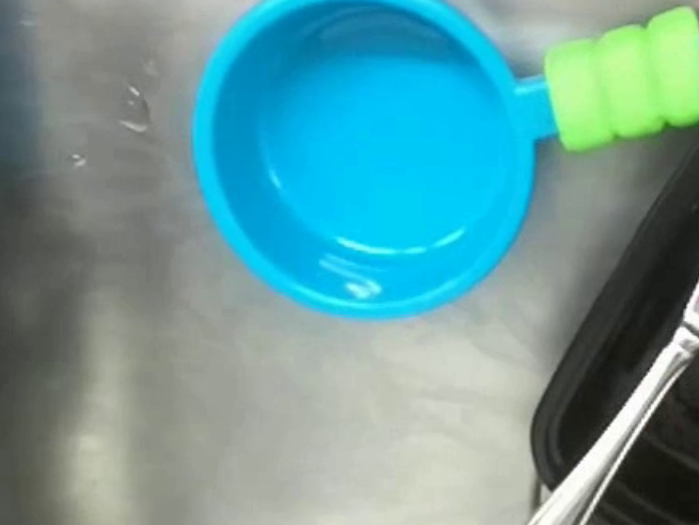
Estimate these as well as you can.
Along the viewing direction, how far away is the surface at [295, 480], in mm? About 510 mm.
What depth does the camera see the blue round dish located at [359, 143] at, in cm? About 44.9 cm.
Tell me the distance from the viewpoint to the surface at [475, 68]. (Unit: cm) About 42.3 cm.
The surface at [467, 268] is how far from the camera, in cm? About 42.9 cm.
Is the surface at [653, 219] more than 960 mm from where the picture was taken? No.
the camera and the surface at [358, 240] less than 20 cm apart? No.
